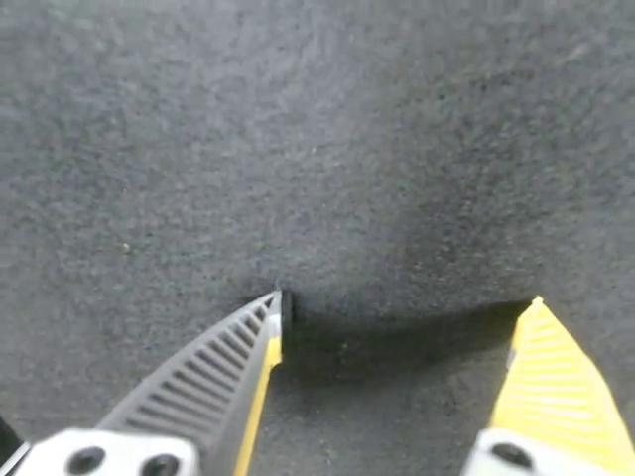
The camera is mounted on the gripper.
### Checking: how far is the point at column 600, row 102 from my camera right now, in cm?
9.0 cm

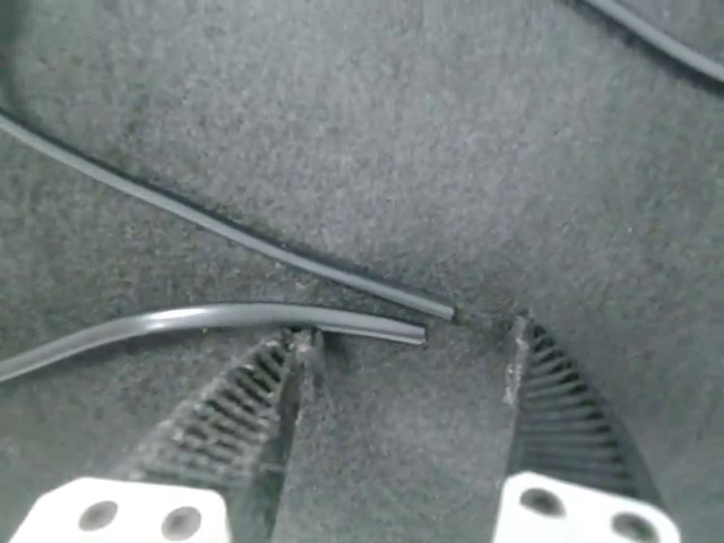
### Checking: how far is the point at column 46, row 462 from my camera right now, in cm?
13.7 cm

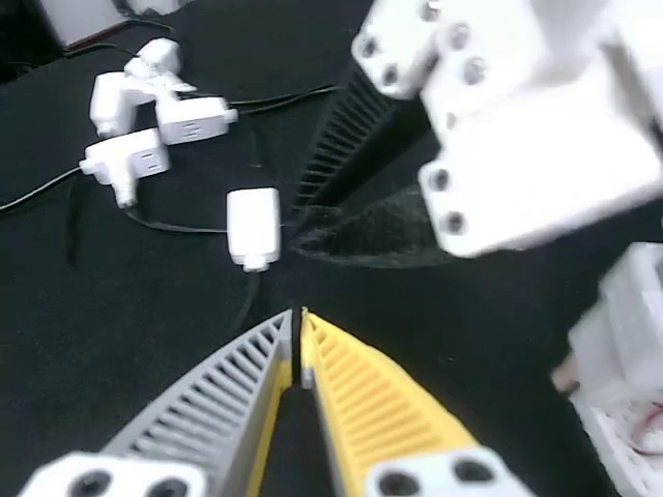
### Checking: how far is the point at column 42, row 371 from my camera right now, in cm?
28.3 cm

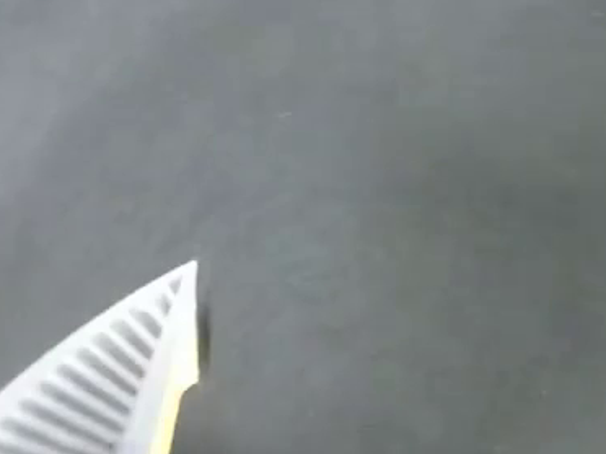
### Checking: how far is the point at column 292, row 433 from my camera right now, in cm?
29.2 cm

